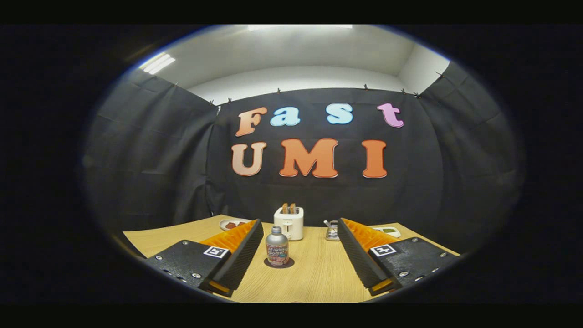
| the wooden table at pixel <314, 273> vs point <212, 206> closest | The wooden table at pixel <314, 273> |
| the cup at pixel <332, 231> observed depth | 61.2 cm |
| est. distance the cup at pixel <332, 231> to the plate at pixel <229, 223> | 58.4 cm |
